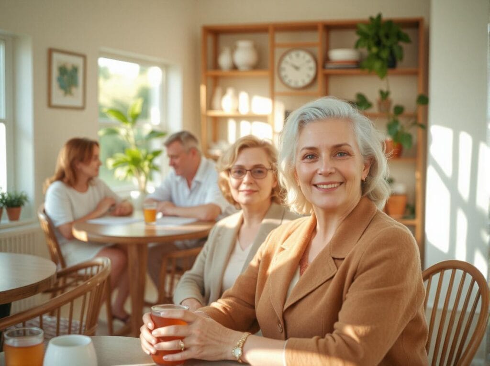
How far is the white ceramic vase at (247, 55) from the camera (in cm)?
587.1
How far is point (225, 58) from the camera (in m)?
5.969
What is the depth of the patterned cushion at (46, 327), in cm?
249.2
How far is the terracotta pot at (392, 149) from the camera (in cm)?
549.6
